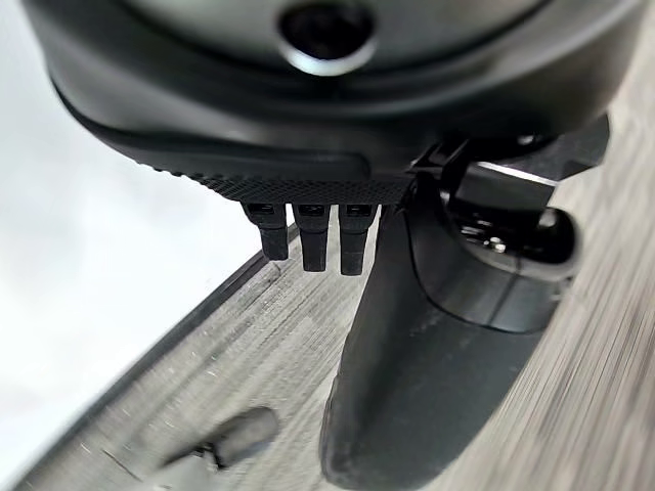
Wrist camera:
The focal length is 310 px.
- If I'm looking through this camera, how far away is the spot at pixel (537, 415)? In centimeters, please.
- 63.5 cm.
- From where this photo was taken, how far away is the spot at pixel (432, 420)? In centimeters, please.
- 7.1 cm.
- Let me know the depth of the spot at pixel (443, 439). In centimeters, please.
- 7.4 cm.
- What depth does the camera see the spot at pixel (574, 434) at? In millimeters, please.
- 649 mm.
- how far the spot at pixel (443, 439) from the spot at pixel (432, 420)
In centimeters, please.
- 0.8 cm.
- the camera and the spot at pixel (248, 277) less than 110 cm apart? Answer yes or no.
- Yes.
